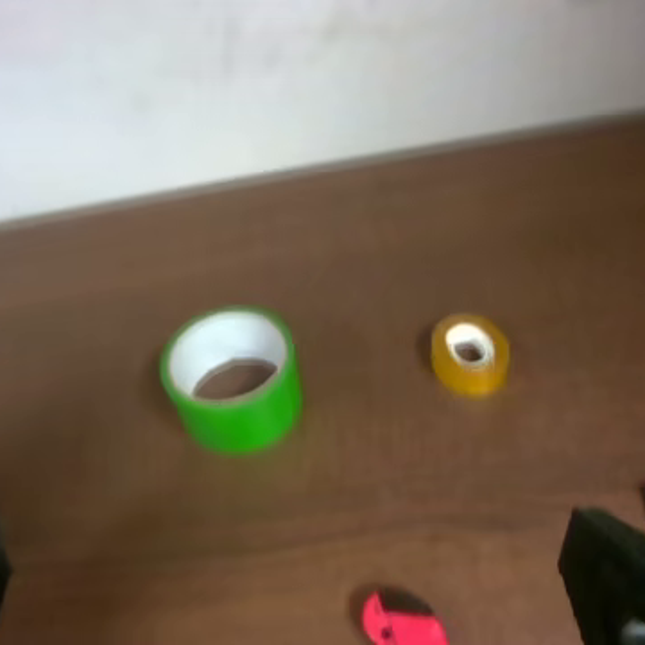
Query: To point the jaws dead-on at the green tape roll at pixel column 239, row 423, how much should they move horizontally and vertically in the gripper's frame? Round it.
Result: Move the gripper 3 cm to the left and 14 cm down.
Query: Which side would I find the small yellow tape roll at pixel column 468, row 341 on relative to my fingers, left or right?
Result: Should be right.
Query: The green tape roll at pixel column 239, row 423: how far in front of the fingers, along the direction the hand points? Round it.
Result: 24 cm in the pointing direction.
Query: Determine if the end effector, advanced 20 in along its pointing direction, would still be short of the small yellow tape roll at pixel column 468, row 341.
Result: no
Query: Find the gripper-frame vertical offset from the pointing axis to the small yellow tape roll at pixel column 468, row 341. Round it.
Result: Move 12 cm down.
